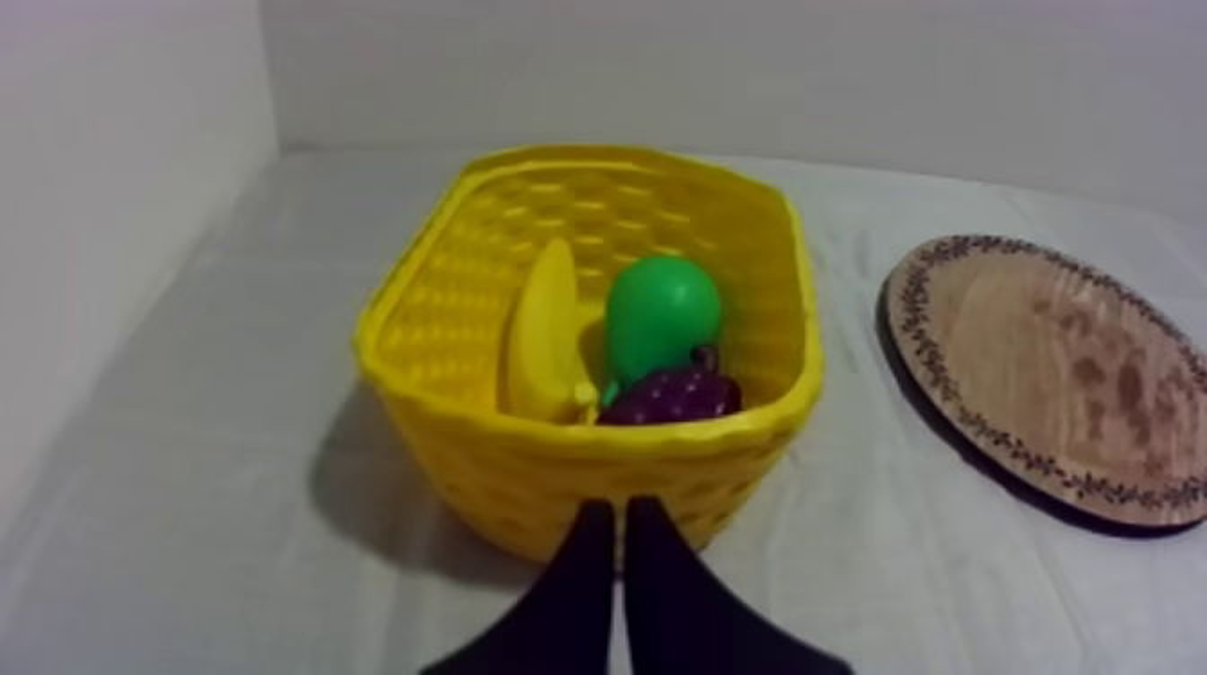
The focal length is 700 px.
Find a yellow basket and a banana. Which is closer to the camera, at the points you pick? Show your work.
Yellow basket: pixel (539, 474), depth ≈ 23.3 cm
Banana: pixel (545, 336), depth ≈ 35.5 cm
Comparison: 23.3 < 35.5
Closer: yellow basket
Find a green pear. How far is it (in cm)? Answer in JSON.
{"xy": [665, 315], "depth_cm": 36.5}
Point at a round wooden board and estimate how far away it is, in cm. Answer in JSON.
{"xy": [1062, 374], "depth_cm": 40.0}
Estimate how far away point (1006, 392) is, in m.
0.387
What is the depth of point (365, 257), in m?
0.506
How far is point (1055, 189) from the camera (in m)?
0.632
